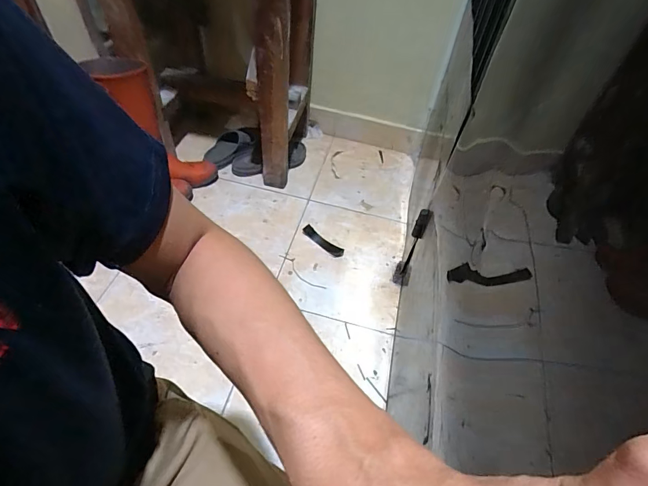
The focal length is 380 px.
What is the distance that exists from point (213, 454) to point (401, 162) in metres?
1.179

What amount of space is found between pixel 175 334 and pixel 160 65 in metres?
0.899

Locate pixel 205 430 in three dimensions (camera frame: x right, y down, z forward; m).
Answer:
(-0.158, 0.251, 0.508)

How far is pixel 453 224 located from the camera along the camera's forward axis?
121.4 centimetres

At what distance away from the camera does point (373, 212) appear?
3.996 feet

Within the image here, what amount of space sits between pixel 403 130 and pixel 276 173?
1.677 feet

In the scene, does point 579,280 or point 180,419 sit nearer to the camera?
point 180,419

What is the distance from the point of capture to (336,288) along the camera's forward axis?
1.058 metres

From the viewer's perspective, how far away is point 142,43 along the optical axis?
0.989m

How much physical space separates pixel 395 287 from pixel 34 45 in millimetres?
950

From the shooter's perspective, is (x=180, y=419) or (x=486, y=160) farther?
(x=486, y=160)

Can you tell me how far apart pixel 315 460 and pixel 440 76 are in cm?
124.2

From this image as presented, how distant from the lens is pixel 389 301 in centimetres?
102.6

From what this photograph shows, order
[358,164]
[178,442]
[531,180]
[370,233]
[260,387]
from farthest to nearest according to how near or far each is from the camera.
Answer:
1. [358,164]
2. [370,233]
3. [531,180]
4. [178,442]
5. [260,387]

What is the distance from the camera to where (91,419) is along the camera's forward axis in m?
0.290

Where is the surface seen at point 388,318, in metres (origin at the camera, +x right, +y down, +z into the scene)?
(0.169, 0.198, 0.998)

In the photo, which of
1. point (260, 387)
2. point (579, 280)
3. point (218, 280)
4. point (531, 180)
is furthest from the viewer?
point (531, 180)

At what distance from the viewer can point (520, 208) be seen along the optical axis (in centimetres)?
107.7

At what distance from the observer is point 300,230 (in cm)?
114.9

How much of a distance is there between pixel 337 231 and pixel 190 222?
883 mm

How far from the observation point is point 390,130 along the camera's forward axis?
1.428m

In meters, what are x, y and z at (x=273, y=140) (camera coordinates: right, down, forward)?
(-0.147, -0.302, 1.113)

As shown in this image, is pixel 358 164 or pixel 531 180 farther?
pixel 358 164
